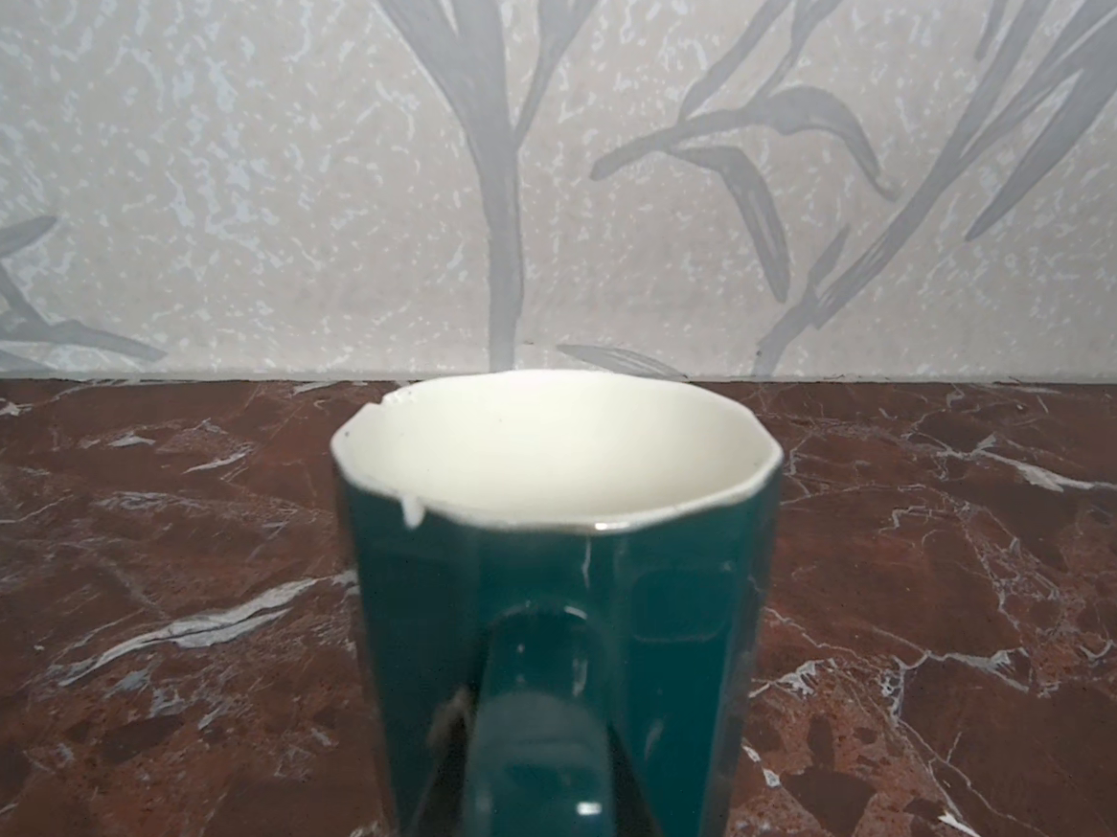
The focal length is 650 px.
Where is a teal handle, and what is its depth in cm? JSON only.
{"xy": [536, 773], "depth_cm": 6.6}
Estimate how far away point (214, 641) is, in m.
0.273
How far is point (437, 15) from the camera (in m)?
0.374
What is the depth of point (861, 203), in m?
0.451
